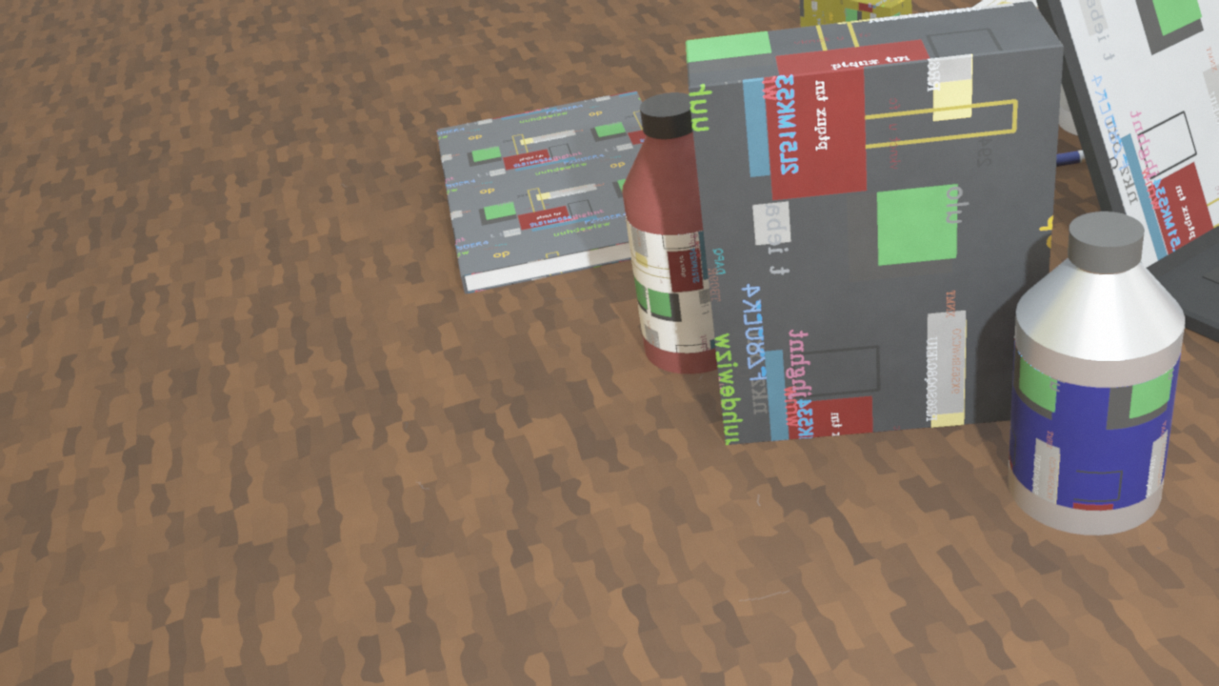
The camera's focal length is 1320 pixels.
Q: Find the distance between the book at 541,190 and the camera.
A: 94 centimetres
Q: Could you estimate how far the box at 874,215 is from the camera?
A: 62 centimetres
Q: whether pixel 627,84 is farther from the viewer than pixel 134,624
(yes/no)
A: yes
